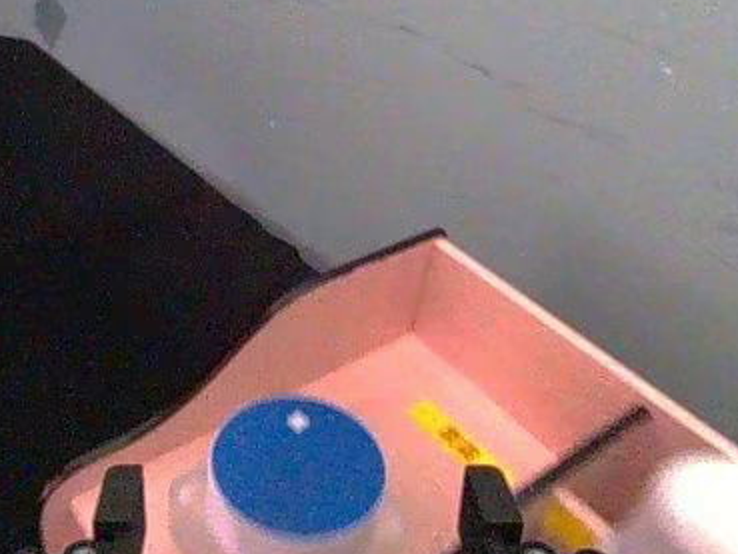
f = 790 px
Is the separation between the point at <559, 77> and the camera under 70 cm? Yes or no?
yes
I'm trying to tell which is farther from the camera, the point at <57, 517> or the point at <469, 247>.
the point at <469, 247>
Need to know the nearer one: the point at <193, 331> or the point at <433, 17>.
the point at <433, 17>
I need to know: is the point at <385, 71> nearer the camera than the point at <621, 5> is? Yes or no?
no
